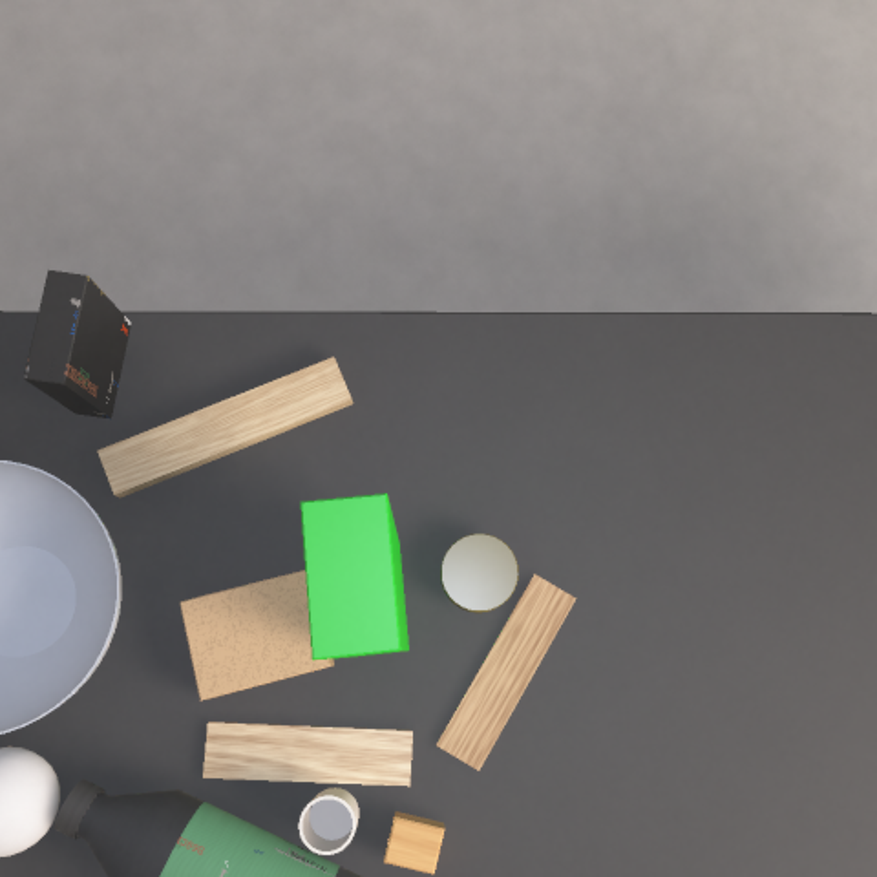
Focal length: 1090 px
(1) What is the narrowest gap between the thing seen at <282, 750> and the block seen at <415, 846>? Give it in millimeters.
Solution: 15 mm
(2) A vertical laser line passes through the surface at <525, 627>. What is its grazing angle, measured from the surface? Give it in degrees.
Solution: 90°
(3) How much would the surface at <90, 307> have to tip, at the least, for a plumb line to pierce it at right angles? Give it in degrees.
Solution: 89°
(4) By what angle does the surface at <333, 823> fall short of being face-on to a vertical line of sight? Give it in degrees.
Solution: 0°
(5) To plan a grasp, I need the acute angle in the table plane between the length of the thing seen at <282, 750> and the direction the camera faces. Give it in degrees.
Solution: 90°
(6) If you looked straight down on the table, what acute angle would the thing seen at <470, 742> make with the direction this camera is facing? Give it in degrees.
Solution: 28°
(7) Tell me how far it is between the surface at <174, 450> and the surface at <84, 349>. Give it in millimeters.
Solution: 86 mm
